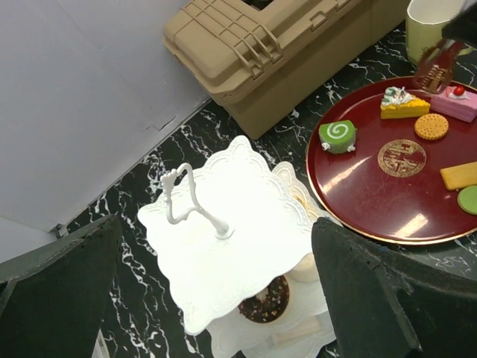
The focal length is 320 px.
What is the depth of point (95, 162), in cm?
75.3
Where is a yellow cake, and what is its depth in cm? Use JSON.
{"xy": [401, 104], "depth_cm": 53.3}
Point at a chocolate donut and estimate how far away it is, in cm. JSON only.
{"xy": [262, 309], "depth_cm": 36.3}
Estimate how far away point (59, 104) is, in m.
0.633
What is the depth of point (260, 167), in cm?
32.3
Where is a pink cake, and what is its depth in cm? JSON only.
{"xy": [455, 102], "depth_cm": 49.5}
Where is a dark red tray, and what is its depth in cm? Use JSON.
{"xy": [396, 206], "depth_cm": 49.7}
